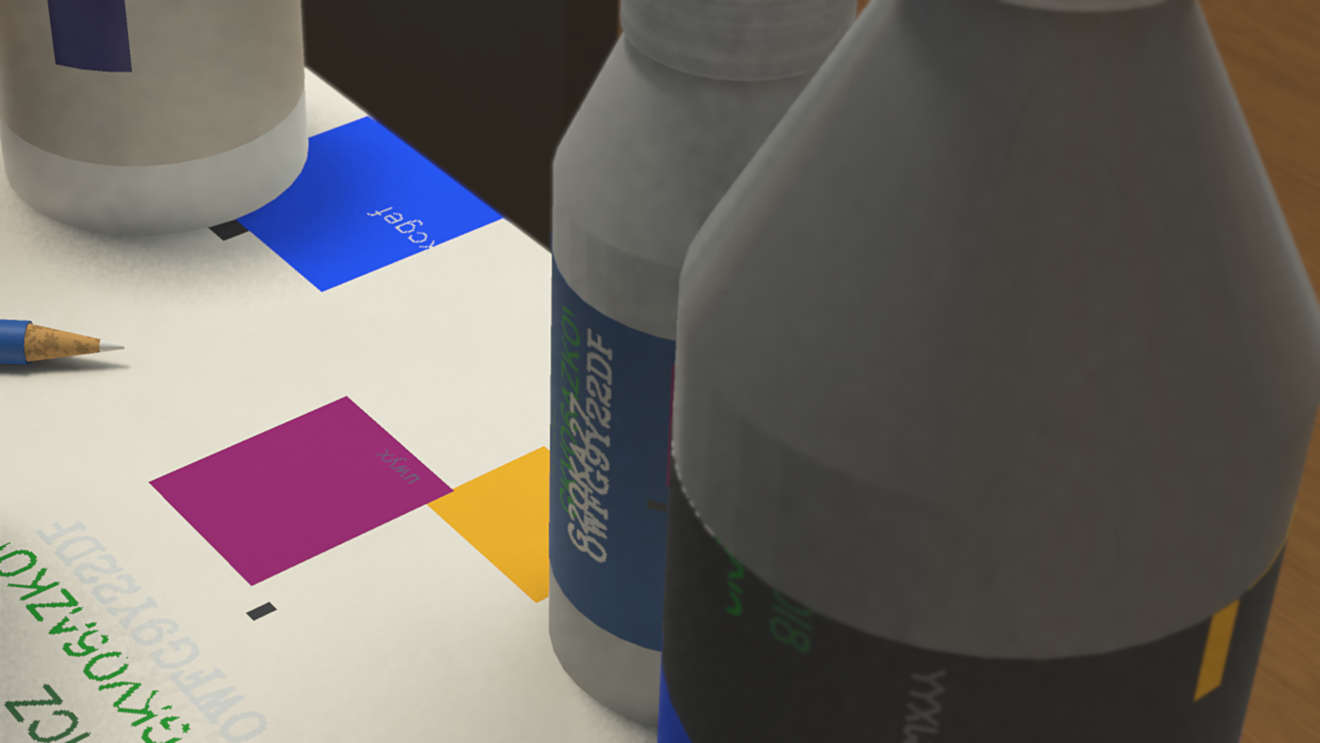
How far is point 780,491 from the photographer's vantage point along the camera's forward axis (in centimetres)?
23.3

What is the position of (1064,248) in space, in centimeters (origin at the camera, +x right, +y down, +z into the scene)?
(3.5, -1.1, 21.9)

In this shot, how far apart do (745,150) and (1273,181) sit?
1831 mm

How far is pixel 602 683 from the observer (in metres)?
0.372

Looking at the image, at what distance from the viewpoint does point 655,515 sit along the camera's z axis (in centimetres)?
34.8

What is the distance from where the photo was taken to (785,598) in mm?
239

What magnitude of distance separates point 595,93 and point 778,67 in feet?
0.095

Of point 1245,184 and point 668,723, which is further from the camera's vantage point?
point 668,723

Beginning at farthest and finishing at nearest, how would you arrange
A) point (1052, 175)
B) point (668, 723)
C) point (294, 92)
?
1. point (294, 92)
2. point (668, 723)
3. point (1052, 175)

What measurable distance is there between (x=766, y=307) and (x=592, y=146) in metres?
0.101

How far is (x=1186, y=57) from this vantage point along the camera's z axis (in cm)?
22.1

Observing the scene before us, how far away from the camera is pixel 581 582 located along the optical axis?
0.365 meters

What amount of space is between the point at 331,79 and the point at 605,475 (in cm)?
125.8

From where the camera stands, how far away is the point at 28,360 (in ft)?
1.421

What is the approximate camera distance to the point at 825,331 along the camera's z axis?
0.743ft

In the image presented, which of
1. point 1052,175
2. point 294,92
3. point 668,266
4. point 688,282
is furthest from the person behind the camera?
point 294,92

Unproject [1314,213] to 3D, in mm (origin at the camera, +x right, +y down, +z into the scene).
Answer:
(524, -126, 2042)

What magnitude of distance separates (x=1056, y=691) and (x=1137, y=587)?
0.013 metres

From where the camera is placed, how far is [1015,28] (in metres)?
0.215

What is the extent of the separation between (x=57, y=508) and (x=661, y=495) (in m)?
0.114

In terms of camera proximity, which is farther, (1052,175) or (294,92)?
(294,92)

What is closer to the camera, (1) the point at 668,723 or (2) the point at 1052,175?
(2) the point at 1052,175

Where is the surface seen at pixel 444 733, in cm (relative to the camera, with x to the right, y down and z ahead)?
(-3.1, 5.2, 36.9)
